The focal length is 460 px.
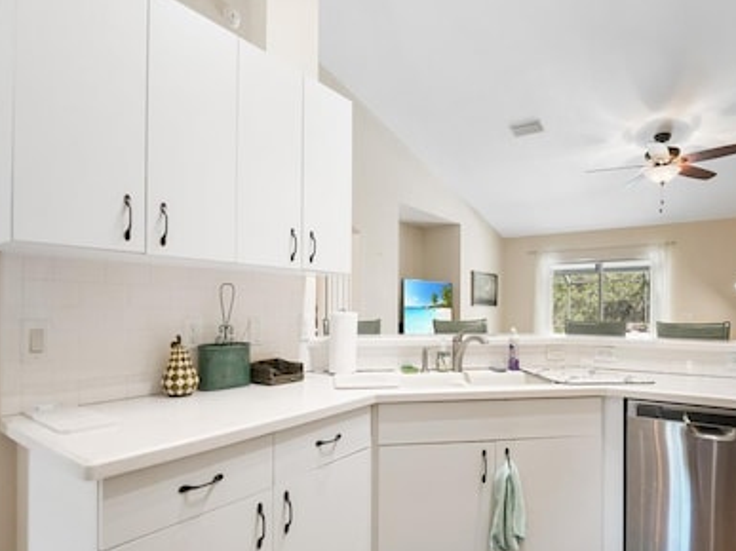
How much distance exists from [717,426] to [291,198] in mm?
1793

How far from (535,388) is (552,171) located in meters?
4.03

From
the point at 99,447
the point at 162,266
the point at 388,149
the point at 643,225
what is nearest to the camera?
the point at 99,447

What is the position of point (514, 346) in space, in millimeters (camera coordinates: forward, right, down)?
(2400, 800, 393)

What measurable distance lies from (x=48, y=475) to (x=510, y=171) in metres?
5.12

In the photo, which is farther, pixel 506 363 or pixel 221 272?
pixel 506 363

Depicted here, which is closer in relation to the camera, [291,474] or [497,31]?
[291,474]

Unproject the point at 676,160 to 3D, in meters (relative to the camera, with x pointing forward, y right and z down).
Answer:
(3.74, 2.58, -0.95)

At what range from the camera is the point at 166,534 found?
1082 millimetres

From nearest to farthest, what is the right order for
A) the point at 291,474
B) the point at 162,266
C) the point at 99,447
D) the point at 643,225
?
the point at 99,447 < the point at 291,474 < the point at 162,266 < the point at 643,225

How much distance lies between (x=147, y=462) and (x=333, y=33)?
11.8 feet

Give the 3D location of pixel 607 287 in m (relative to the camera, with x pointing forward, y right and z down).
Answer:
(6.73, 3.67, 0.21)

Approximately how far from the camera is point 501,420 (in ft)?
5.66

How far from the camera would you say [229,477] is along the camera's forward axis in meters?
1.21

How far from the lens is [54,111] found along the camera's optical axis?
1.28 meters

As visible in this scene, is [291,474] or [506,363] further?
[506,363]

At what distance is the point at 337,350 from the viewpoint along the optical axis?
2186mm

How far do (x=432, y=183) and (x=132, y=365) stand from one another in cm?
461

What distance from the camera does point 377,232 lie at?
490 centimetres

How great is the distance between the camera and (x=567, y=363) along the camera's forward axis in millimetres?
2425

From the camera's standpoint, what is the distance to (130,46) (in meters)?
1.43

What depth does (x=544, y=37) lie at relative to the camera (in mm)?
3279

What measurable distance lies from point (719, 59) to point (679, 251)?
11.9ft
